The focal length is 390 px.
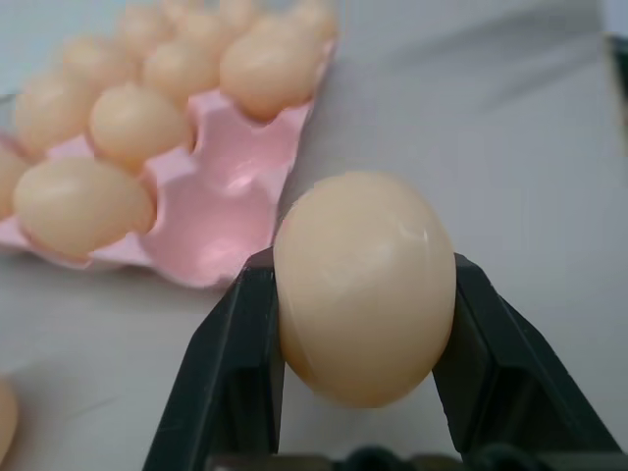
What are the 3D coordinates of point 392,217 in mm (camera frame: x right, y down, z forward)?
(15, -4, 74)

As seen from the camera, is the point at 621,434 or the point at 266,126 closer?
the point at 621,434

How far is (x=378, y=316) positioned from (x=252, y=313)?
0.022m

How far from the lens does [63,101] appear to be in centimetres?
16.6

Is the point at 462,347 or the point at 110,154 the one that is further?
the point at 110,154

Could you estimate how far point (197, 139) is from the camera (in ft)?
0.581

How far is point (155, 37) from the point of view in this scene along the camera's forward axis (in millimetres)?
225

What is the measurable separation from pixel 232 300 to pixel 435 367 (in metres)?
0.044

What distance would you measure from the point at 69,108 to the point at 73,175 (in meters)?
0.053

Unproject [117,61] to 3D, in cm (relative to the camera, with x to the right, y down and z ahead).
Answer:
(-10.2, -9.2, 19.8)

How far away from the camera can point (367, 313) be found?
0.223 ft

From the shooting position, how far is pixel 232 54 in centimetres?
18.3

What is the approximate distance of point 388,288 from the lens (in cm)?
6.8

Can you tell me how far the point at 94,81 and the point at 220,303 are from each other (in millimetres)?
172

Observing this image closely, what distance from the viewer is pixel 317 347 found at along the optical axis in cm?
7.0

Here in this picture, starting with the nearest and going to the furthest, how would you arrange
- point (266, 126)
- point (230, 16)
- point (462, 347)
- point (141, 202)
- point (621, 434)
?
1. point (462, 347)
2. point (621, 434)
3. point (141, 202)
4. point (266, 126)
5. point (230, 16)

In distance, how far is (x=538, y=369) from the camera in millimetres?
63

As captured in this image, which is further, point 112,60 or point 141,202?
point 112,60

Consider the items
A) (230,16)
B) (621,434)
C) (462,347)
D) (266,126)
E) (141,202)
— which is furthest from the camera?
(230,16)

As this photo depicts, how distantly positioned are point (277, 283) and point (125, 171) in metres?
0.102

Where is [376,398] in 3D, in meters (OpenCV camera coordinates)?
(0.012, 0.031, 0.073)

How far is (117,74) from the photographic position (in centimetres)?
19.5
